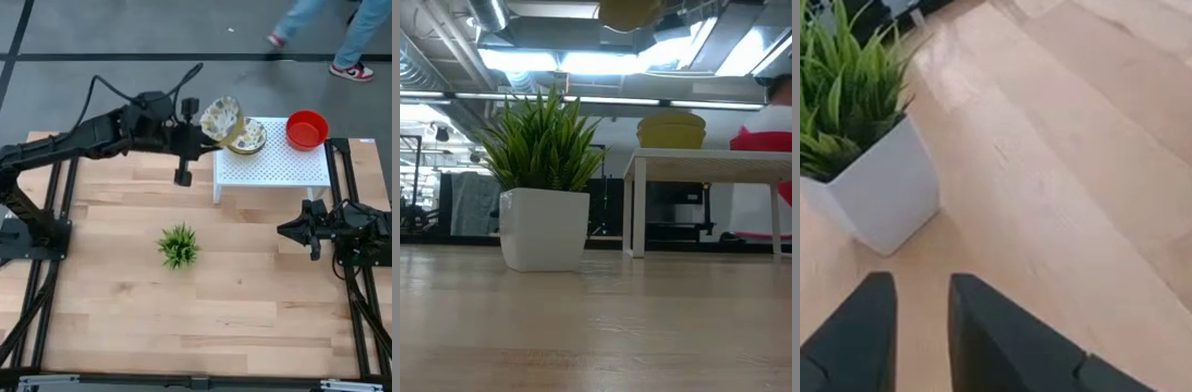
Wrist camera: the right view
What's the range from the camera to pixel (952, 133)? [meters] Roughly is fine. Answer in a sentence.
In this image, the depth of pixel (952, 133) is roughly 0.46 meters.
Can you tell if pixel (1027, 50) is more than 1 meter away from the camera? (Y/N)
N.
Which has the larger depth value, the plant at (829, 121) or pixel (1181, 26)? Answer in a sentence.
Ranking the plant at (829, 121) and pixel (1181, 26) by depth, the farther comes out as pixel (1181, 26).
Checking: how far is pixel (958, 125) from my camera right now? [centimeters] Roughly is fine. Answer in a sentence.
Measured from the camera, pixel (958, 125) is 47 centimeters away.
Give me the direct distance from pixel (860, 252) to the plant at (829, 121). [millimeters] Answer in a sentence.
The plant at (829, 121) lies at a distance from pixel (860, 252) of about 94 millimeters.
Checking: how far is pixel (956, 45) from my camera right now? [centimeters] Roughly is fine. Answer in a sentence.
The estimated depth of pixel (956, 45) from the camera is 59 centimeters.
